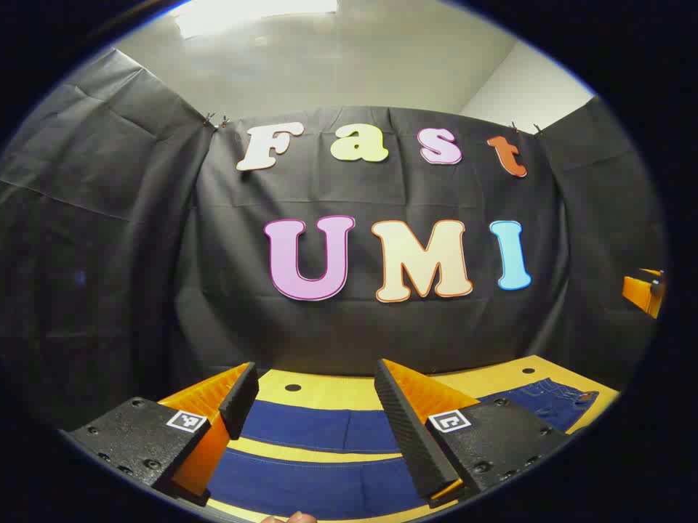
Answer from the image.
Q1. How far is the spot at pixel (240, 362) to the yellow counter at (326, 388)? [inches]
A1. Just about 15.4 in.

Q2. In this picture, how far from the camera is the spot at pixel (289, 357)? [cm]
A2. 80.8 cm or so.

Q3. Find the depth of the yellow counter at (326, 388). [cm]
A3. Its depth is about 71.5 cm.

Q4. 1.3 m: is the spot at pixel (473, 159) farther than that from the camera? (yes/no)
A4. no

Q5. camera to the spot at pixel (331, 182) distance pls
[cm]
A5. 86.0 cm.

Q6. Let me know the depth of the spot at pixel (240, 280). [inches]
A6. Roughly 31.4 in from the viewpoint.

